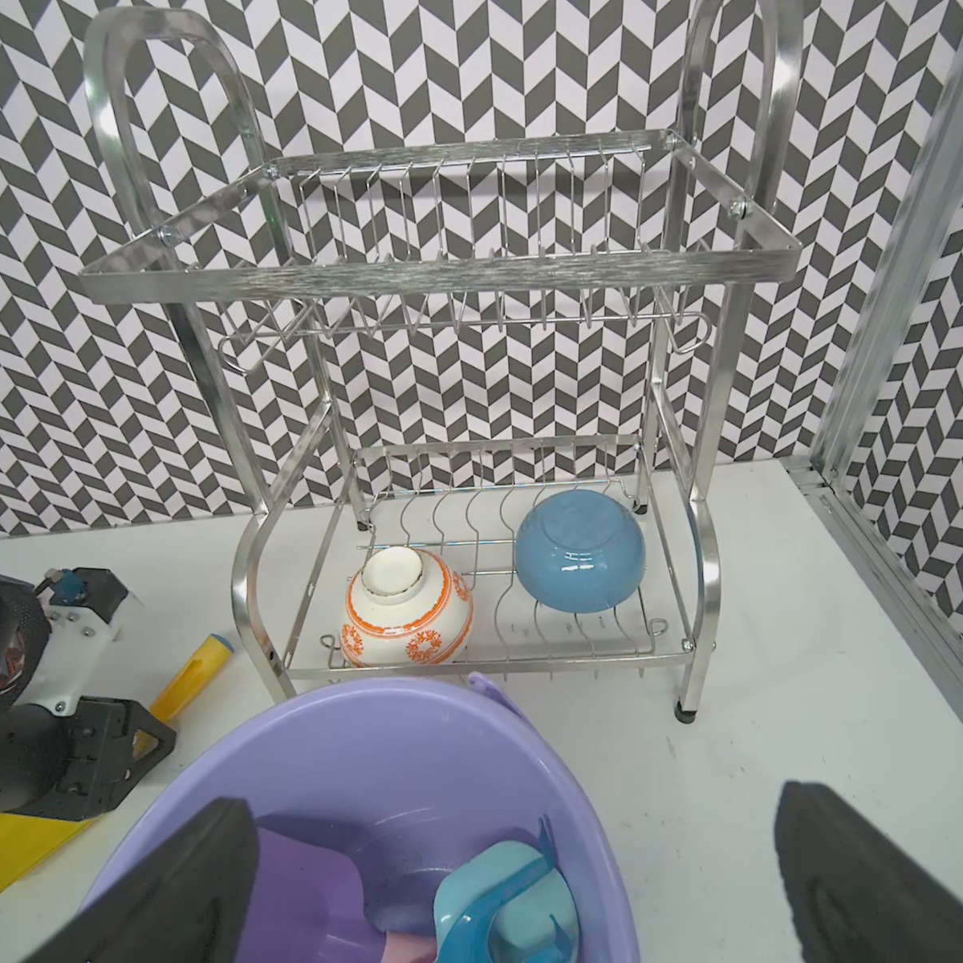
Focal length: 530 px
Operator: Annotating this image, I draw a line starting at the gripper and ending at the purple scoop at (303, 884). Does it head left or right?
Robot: Left
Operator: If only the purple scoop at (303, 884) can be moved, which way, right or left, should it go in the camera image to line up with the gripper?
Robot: Right
